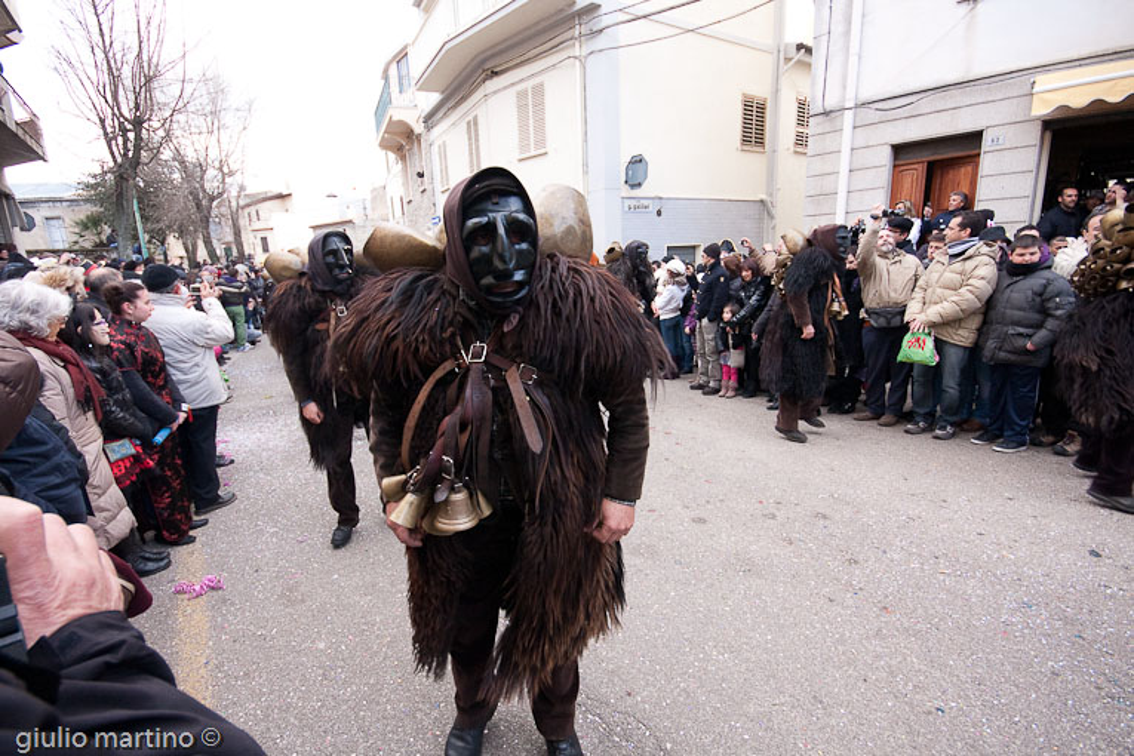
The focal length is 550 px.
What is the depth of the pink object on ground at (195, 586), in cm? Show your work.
Edge pixels: (173, 592), (223, 582)
Real size ≈ 31.1 cm
Apparent size = √((223 − 173)² + (592 − 582)²) = 51 px
Depth = focal length × real size / apparent size = 550 × 31.1 / 51 = 335.4 cm
